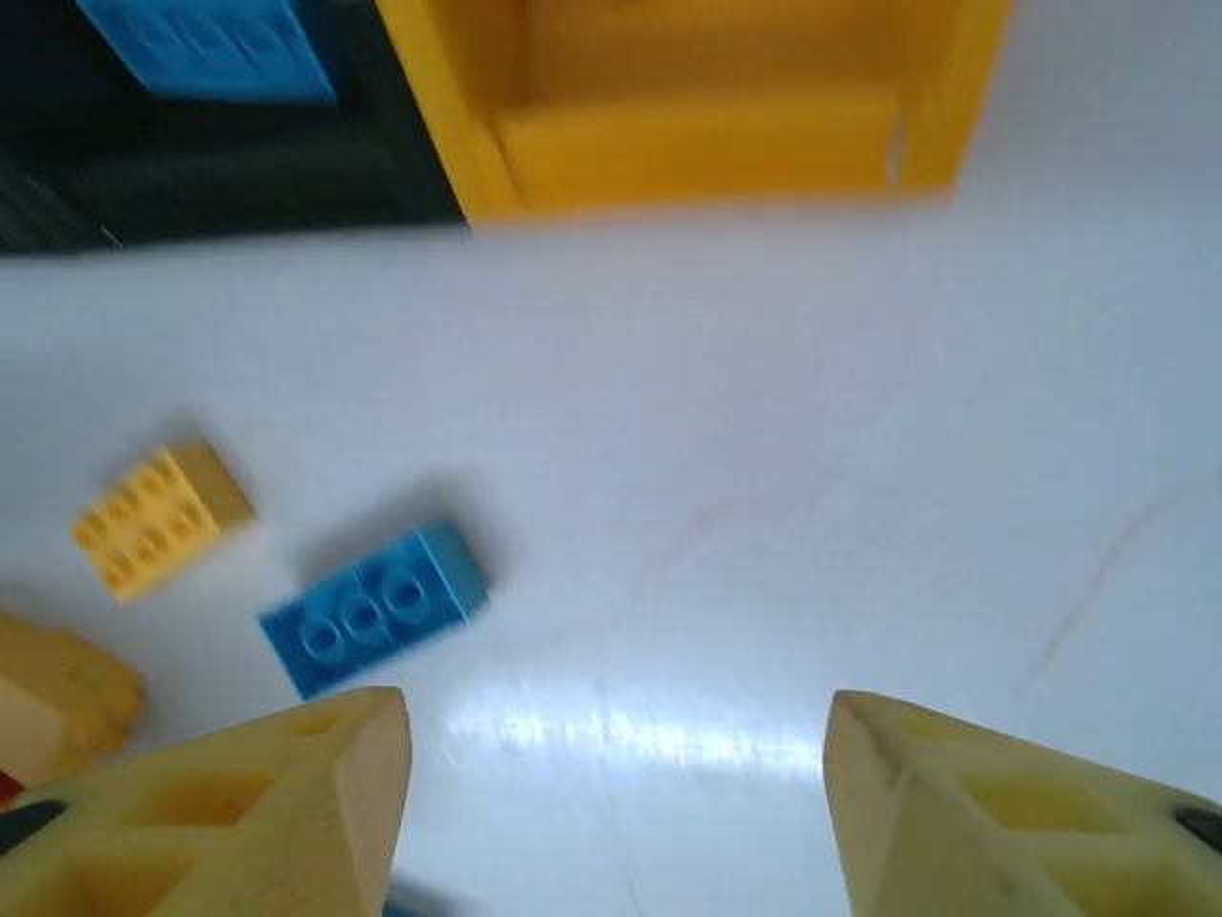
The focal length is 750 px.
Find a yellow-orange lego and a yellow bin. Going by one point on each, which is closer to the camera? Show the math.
Yellow-orange lego: pixel (176, 505), depth ~ 23.5 cm
Yellow bin: pixel (816, 109), depth ~ 16.3 cm
Compare the depths: 16.3 < 23.5
Closer to the camera: yellow bin
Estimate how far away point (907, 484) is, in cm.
21.4
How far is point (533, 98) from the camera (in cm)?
21.2
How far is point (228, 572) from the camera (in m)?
0.257
